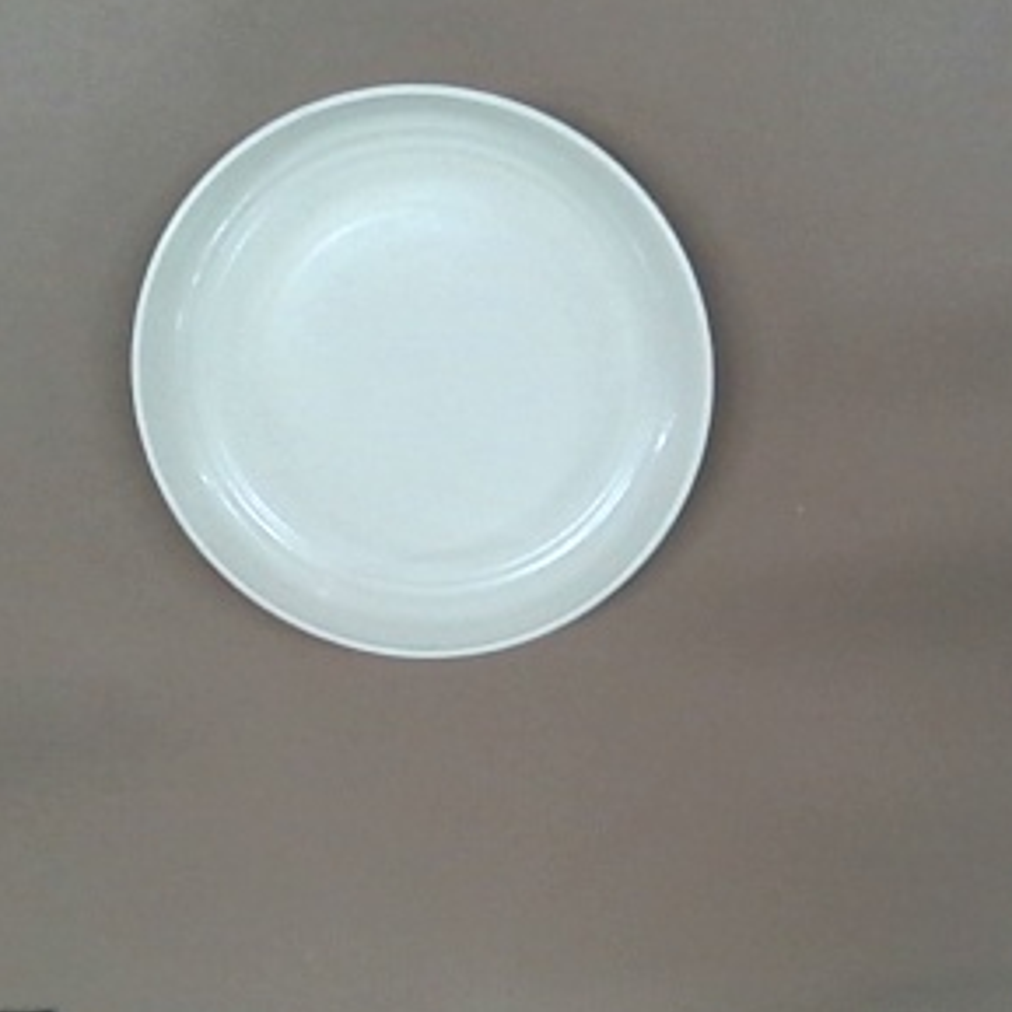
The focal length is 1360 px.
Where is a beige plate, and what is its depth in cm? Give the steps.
Position in the image: (428, 369)
Edge pixels: (131, 372), (716, 372)
Size in pixels = 716 - 131 = 585 px
Real size: about 19.9 cm
Depth = focal length * real size / size in pixels = 1360 * 19.9 / 585 = 46.3 cm
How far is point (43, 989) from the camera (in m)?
0.566
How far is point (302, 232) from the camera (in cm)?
46.4
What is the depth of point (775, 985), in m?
0.572
